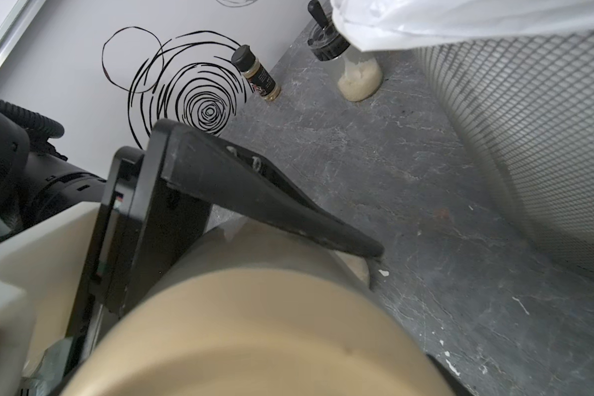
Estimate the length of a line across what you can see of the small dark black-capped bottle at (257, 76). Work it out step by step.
Actual size ≈ 11.3 cm
Endpoints: (236, 49), (274, 99)
Size in the image = √((274 - 236)² + (99 - 49)²) = 63 px
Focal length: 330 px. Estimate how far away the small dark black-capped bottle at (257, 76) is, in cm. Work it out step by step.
Distance = focal length × actual size / size in the image = 330 × 11.3 / 63 = 59.2 cm
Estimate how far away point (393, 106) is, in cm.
45.4
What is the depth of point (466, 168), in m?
0.354
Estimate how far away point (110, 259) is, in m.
0.124
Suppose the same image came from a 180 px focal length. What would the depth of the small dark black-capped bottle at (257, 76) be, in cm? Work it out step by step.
Distance = focal length × actual size / size in the image = 180 × 11.3 / 63 = 32.3 cm
